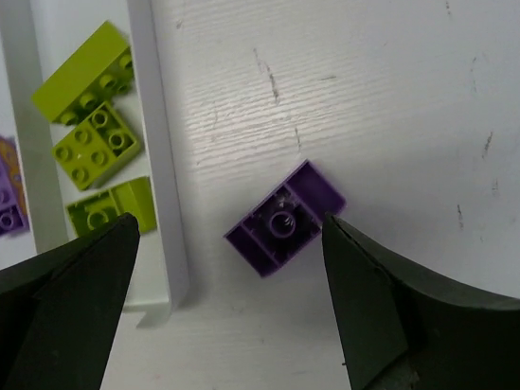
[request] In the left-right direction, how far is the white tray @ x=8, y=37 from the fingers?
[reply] 136 mm to the left
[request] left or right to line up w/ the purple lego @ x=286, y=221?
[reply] right
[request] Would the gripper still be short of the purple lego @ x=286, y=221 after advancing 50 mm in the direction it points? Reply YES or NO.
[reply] NO
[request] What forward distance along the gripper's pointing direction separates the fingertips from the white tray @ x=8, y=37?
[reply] 123 mm
